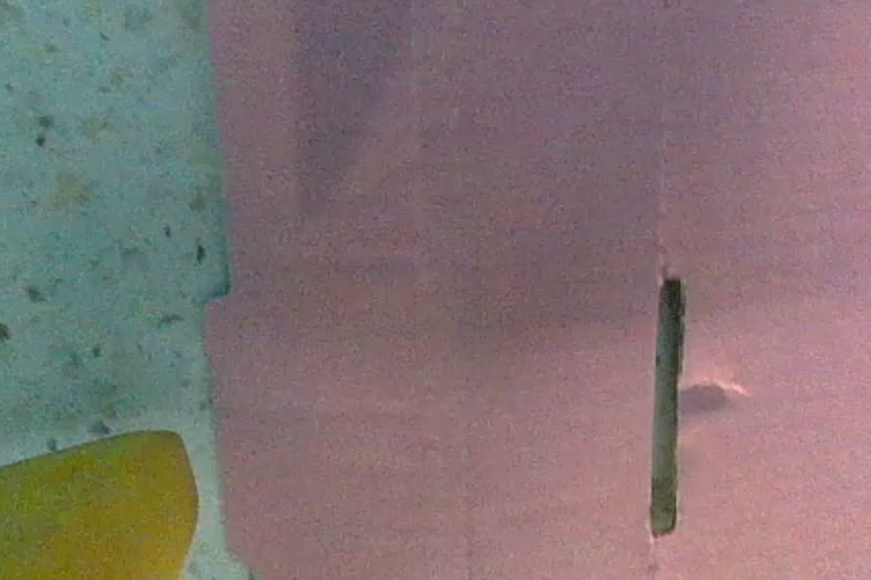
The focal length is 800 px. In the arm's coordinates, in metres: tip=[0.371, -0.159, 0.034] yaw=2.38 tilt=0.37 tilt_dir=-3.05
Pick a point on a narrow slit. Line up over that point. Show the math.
Narrow slit: pixel (667, 404)
Where the gripper would land: (510, 398)
Gap right in the picture ≈ 0.024 m
Gap up in the picture ≈ -0.003 m
Picture right, in the arm's axes = (cos(yaw), sin(yaw)) = (cos(2.38), sin(2.38)) = (-0.724, 0.690)
Picture up, in the arm's axes = (-sin(yaw), cos(yaw)) = (-0.690, -0.724)
Move = gap right × picture right + gap up × picture up = 0.024 × (-0.724, 0.690) + (-0.003) × (-0.690, -0.724) = (-0.015, 0.019) m
Target = tip + move = (0.371, -0.159) + (-0.015, 0.019) = (0.356, -0.140) m
Length of the move = √((-0.015)² + 0.019²) = 0.024 m
Lined up before moving (within 0.02 m)? 0.024 ≥ 0.02, so no
